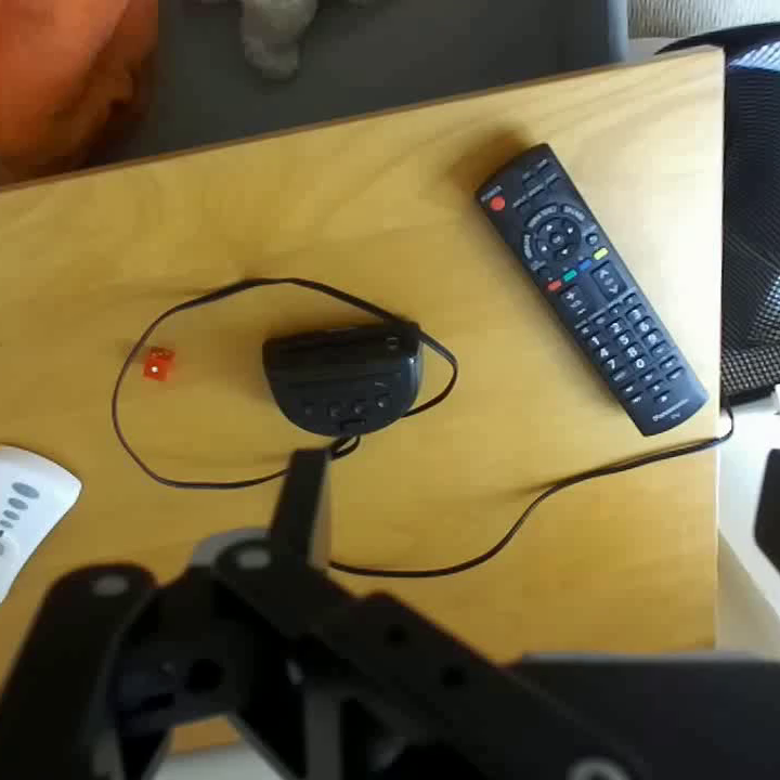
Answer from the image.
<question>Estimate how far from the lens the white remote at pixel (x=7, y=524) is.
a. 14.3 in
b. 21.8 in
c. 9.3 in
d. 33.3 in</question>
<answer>b. 21.8 in</answer>
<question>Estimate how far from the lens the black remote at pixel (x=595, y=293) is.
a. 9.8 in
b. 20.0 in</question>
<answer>b. 20.0 in</answer>
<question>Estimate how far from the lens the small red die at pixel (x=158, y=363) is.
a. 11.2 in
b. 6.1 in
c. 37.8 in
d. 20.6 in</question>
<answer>d. 20.6 in</answer>
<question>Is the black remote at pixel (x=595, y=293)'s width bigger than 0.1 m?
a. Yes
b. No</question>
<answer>b. No</answer>
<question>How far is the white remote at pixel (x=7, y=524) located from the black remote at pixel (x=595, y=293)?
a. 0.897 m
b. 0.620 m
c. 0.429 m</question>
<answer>c. 0.429 m</answer>
